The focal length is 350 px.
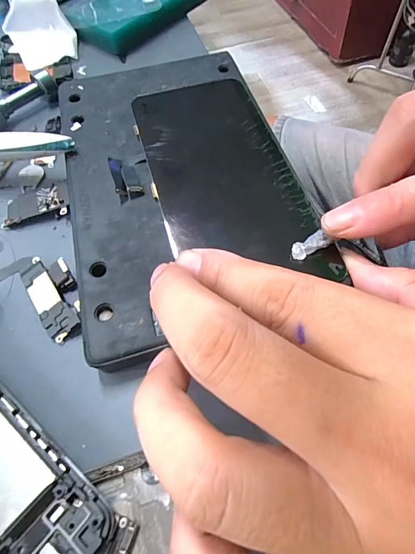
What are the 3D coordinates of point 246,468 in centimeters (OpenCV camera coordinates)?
(0.9, 4.3, 8.2)

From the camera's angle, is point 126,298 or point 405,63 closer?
point 126,298

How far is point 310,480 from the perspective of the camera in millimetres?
83

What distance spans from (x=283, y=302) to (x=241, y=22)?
190.6 cm

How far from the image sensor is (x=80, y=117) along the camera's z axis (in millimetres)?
196

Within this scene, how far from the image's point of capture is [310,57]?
1.384 metres

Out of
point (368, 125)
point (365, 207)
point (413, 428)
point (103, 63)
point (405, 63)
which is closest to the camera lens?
point (413, 428)

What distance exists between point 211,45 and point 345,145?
4.496 ft

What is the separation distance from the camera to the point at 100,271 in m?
0.151

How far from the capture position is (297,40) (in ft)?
4.729

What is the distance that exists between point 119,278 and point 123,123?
0.097m

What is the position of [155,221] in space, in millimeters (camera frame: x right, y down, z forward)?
(-24, -26, 161)

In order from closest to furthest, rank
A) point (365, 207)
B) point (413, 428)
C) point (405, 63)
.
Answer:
point (413, 428) → point (365, 207) → point (405, 63)

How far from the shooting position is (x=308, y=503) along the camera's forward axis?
0.080 m

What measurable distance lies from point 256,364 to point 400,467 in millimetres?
35

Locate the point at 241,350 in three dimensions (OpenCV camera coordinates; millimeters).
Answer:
(8, 17, 85)

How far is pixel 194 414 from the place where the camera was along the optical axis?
3.73 inches

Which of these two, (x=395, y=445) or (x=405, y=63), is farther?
(x=405, y=63)

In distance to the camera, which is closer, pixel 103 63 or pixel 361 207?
pixel 361 207

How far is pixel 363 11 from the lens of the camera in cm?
118.9

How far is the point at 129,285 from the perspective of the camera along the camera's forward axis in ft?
0.480

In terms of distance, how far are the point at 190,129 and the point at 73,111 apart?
70 millimetres
